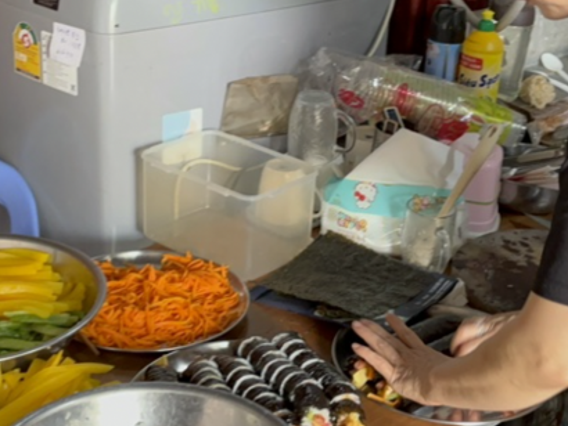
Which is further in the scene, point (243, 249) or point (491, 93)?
point (491, 93)

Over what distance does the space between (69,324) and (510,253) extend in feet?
2.22

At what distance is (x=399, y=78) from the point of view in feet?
5.61

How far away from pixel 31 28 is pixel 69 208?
12.0 inches

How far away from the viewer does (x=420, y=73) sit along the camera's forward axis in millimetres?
1734

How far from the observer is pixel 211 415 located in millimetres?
1045

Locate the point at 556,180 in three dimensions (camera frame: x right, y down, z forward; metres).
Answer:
(0.46, -0.06, 1.63)

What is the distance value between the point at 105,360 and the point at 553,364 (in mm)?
577

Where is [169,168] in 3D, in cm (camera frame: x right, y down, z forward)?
(-18, -7, 147)

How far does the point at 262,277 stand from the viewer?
4.76 ft

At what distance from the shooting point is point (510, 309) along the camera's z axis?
1.35m

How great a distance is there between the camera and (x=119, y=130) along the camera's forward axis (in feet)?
4.83

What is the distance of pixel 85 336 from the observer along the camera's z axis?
1.23 m

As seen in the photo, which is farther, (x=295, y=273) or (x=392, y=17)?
(x=392, y=17)

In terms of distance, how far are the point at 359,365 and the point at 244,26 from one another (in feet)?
2.07

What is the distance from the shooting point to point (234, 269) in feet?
4.76

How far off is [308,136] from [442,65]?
355mm

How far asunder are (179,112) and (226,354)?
476 mm

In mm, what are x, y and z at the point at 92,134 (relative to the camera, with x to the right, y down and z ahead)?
(-302, -123, 1481)

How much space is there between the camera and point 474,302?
1373 millimetres

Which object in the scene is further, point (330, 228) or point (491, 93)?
point (491, 93)
